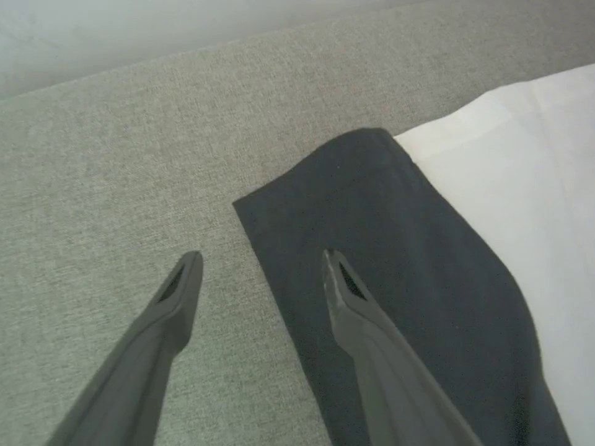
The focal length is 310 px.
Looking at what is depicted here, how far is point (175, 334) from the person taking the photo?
3.15 inches

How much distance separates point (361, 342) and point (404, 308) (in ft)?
0.228

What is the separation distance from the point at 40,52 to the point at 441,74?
1.110 ft

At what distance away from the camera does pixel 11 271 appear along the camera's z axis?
0.140 m

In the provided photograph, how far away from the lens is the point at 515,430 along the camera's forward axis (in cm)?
12.9

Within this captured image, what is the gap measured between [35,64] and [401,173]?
1.126 feet

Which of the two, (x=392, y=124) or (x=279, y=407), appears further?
(x=392, y=124)

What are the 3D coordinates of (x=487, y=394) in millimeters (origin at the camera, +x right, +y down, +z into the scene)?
(79, 72, 132)

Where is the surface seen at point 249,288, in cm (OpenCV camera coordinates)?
(-2.3, 3.1, 14.6)

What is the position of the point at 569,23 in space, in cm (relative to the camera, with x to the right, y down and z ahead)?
(20.5, -15.0, 22.7)

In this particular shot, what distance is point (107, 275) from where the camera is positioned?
0.470 ft

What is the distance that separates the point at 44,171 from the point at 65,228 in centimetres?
4.0

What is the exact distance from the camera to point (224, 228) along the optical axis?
0.507 feet

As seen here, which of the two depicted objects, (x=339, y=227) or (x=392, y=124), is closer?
(x=339, y=227)

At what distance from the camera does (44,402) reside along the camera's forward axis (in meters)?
0.125

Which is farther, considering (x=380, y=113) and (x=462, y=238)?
(x=380, y=113)

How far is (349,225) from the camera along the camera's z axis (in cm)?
14.7

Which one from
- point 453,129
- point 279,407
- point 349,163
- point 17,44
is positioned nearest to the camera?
point 279,407

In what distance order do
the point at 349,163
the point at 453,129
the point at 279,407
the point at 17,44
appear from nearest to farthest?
the point at 279,407
the point at 349,163
the point at 453,129
the point at 17,44

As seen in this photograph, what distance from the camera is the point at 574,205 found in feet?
0.557

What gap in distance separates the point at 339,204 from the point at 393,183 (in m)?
0.029

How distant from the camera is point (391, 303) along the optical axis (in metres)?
0.138

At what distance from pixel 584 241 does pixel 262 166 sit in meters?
0.174
